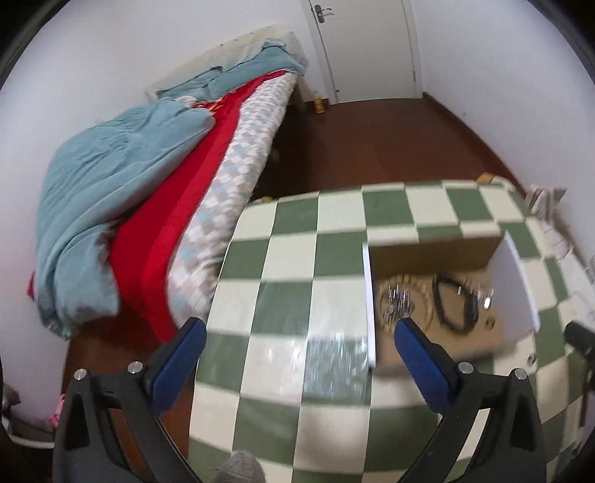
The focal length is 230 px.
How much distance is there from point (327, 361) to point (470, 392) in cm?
20.1

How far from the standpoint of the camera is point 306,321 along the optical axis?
269 millimetres

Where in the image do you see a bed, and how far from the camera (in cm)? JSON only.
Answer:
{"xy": [179, 178], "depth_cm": 50.6}

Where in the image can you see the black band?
(452, 307)

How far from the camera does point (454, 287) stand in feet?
0.770

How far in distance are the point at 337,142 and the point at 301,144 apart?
0.830ft

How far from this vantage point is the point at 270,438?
19.0cm

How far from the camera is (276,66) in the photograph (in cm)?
127.0

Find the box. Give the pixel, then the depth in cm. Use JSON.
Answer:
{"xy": [431, 247], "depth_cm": 21.6}

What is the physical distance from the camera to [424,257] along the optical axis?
0.229 metres

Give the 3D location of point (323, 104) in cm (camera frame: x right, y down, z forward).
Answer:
(23.1, -139.9, 182.7)

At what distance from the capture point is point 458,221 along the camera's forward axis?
0.288 metres

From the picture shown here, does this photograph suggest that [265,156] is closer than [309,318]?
No

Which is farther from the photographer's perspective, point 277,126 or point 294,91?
point 294,91

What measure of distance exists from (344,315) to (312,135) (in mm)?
1553

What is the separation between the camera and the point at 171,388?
65 mm

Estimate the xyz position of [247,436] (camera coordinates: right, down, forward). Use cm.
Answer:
(-6.0, 21.3, 19.5)

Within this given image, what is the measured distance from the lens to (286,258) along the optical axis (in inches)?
13.16

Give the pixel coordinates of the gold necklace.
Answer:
(424, 301)

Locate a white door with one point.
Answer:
(366, 48)

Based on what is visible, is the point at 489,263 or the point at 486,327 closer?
the point at 486,327

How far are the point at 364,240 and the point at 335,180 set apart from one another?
2.902 ft
